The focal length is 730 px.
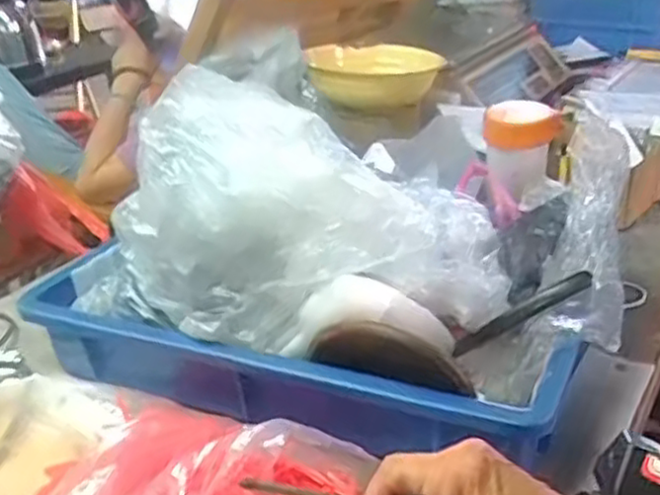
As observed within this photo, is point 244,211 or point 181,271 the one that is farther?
point 181,271

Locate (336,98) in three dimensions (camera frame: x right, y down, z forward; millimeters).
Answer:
(10, -209, 1030)

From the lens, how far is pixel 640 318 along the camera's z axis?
2.103 feet

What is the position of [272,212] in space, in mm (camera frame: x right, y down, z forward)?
(-36, -22, 464)

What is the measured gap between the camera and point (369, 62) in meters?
1.087

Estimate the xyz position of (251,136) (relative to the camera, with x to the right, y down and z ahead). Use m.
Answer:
(-0.050, -0.071, 0.472)

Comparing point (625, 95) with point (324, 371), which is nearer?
point (324, 371)

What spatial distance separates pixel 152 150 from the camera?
0.490 metres

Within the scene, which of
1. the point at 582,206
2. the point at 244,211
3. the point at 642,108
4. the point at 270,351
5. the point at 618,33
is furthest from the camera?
the point at 618,33

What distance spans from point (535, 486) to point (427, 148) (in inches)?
19.27

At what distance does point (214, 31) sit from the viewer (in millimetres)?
978

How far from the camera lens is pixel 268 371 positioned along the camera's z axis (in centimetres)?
49.5

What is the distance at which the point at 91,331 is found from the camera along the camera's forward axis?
564 millimetres

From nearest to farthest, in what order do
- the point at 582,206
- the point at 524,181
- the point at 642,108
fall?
1. the point at 582,206
2. the point at 524,181
3. the point at 642,108

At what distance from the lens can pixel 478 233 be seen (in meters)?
0.574

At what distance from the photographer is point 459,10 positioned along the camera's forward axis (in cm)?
145.3

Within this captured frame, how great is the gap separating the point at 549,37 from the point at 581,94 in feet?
1.019

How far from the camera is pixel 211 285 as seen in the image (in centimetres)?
52.3

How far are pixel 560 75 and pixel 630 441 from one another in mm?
1067

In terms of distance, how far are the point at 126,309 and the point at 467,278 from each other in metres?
0.277

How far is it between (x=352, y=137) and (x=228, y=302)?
534 mm

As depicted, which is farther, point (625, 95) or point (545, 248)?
point (625, 95)

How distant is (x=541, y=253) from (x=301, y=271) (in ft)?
0.838
